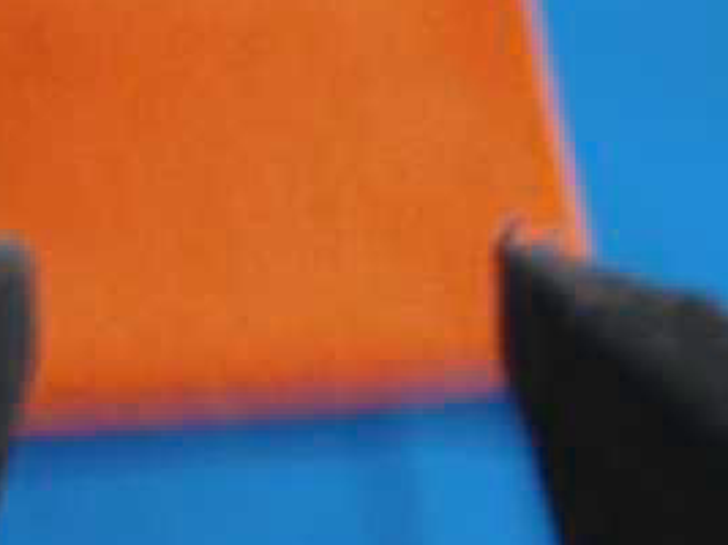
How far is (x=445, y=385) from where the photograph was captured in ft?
1.126

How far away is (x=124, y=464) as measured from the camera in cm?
32.9

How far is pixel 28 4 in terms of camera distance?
1.223 ft

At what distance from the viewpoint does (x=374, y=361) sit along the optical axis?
1.117 ft

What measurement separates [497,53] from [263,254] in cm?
7.1

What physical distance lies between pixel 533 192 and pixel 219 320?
2.81 inches

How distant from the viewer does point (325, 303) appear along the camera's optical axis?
13.56 inches

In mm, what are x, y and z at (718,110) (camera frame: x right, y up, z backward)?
(76, 35, -381)

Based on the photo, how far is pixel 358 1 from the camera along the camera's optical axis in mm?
378

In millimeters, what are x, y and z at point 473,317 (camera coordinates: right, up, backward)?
(21, -9, -347)

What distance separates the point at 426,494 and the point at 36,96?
4.61 inches

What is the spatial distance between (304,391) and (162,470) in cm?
3.1

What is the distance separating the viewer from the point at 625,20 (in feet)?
1.278

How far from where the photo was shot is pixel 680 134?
377 mm

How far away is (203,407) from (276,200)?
0.047 metres

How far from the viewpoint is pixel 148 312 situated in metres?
0.340

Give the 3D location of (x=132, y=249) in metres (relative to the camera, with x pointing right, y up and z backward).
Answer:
(-0.046, 0.005, -0.347)
